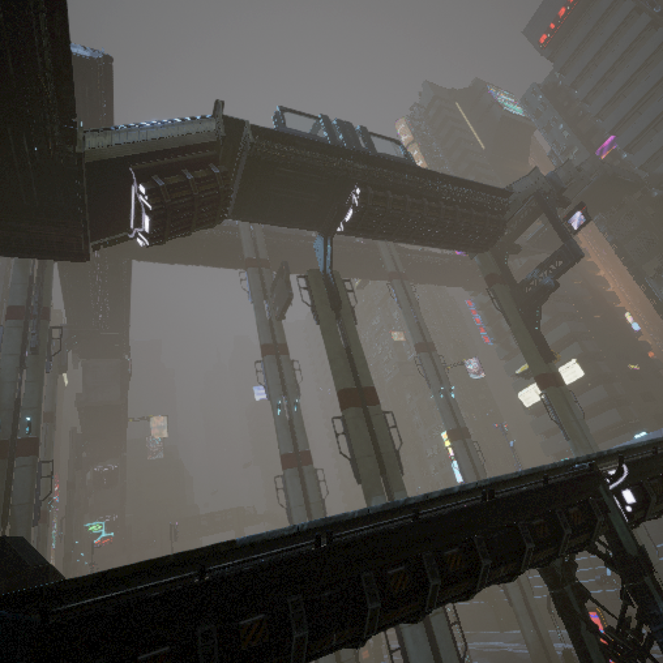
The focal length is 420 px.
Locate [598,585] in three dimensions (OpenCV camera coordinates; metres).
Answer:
(24.77, 23.43, 36.28)

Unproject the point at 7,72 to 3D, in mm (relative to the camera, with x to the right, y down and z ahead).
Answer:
(-9303, -7504, 13046)

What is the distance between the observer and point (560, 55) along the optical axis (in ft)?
167

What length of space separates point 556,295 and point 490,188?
35.1m

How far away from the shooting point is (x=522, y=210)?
34045mm

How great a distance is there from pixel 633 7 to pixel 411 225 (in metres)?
43.4

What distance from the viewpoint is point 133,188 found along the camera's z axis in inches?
698

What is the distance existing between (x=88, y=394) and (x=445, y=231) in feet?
167

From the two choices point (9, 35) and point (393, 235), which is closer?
point (9, 35)

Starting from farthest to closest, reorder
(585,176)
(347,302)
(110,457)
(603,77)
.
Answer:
(110,457) > (603,77) > (585,176) > (347,302)

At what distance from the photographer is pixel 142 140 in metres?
17.9

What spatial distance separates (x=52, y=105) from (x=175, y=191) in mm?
4734

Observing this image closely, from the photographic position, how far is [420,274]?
54079 millimetres

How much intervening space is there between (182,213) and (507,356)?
54315 millimetres

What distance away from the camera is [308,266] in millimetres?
47628

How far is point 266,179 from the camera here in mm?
21724

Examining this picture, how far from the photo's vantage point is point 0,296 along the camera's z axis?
48.2m

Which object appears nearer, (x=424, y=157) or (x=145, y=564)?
(x=145, y=564)

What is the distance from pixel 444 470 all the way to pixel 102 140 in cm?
7408

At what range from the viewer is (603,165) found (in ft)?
134

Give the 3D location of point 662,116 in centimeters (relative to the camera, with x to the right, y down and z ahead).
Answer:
(3401, -2204, 4068)

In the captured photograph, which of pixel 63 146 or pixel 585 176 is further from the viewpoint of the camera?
pixel 585 176

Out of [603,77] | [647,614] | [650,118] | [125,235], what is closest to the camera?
[647,614]
